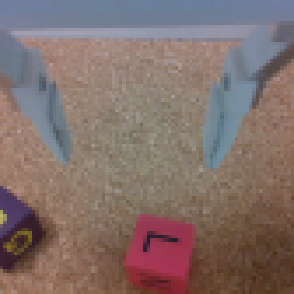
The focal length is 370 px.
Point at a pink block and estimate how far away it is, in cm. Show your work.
Pixel: (159, 250)
Edge pixels: (132, 249), (191, 261)
Apparent span = √((191 - 132)² + (261 - 249)²) = 60 px
True span ≈ 3.3 cm
Distance = focal length · true span / apparent span = 370 · 3.3 / 60 = 20.4 cm
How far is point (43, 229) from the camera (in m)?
0.258
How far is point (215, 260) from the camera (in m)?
0.240
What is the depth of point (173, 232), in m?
0.217
